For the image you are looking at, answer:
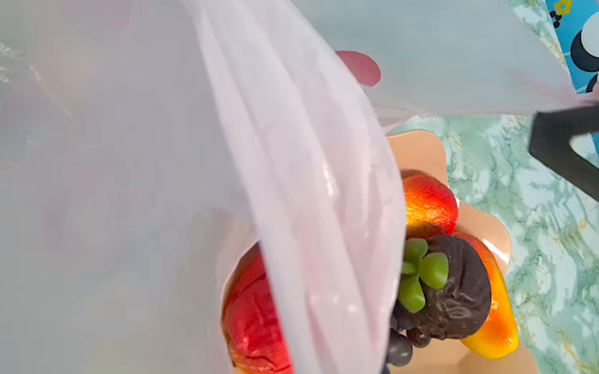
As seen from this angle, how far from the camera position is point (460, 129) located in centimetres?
47.8

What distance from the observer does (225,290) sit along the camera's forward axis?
0.763 feet

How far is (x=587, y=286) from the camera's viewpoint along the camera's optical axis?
1.752ft

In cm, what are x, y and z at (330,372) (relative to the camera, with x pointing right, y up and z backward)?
(0.6, -2.7, -8.1)

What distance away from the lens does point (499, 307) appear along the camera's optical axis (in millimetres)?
313

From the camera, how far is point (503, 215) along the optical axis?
1.569ft

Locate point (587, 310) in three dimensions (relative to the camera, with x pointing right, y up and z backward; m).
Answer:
(0.331, -0.129, -0.520)

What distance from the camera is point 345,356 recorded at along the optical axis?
85mm

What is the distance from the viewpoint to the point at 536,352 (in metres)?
0.451

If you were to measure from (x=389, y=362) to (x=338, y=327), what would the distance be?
227 mm

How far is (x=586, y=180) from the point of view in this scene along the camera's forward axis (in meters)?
0.156

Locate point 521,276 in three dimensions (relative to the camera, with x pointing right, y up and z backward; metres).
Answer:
(0.231, -0.084, -0.470)

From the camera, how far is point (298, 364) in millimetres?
82
